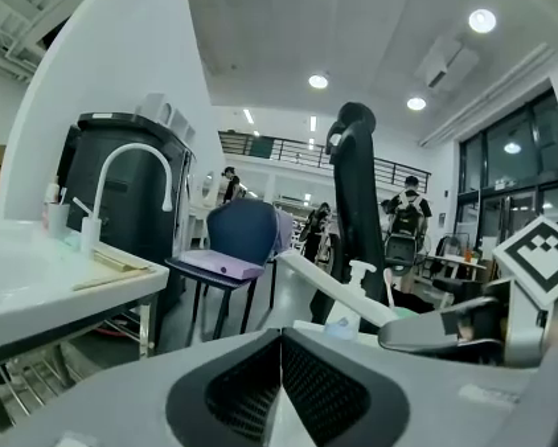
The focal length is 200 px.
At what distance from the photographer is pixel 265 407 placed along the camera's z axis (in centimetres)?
8.0

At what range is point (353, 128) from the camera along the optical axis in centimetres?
48.9

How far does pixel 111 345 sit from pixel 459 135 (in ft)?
25.196

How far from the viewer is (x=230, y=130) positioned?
20.264 feet

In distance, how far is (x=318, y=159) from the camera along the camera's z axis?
6.031m

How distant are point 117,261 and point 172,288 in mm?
801

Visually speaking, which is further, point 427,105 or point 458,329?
point 427,105

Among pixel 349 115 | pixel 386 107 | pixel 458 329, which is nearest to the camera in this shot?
pixel 458 329

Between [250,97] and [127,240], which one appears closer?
[127,240]

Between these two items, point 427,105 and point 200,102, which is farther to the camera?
point 427,105

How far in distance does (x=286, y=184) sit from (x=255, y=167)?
3.515 feet

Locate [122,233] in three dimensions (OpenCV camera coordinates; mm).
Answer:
(-670, 37, 731)

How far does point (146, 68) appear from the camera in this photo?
5.380 feet

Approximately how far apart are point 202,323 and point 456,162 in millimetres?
7124

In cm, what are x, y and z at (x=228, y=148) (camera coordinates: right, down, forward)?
(-162.4, -239.5, 610.7)

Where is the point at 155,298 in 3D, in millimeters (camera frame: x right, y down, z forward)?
(-329, 196, 463)

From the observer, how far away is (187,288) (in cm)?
149.2

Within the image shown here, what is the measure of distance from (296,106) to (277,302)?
5.735 metres

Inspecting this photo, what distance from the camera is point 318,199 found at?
6.076 metres

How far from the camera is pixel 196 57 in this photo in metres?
2.490

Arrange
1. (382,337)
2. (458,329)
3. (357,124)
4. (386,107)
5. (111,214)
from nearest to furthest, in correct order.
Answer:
(458,329) < (382,337) < (357,124) < (111,214) < (386,107)

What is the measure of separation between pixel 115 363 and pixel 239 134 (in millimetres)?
6535

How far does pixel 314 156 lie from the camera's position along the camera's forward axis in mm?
6047
